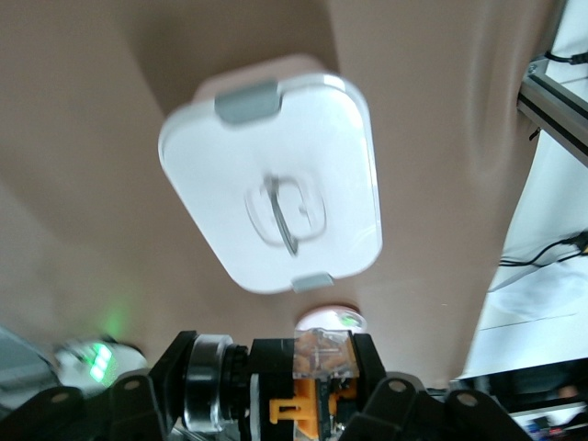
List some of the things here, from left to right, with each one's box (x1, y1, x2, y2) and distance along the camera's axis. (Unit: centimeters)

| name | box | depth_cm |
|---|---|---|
| white device with green light | [54, 340, 147, 394] | 91.0 |
| white plastic storage container | [159, 56, 382, 294] | 40.6 |
| white round device | [296, 305, 367, 333] | 93.2 |

